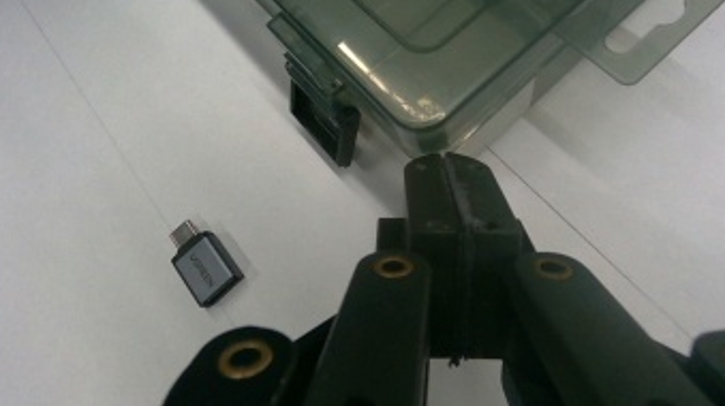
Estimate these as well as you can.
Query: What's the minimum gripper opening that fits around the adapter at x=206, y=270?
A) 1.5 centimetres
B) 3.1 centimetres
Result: A
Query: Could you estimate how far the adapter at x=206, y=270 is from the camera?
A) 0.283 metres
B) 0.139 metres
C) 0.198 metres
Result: B
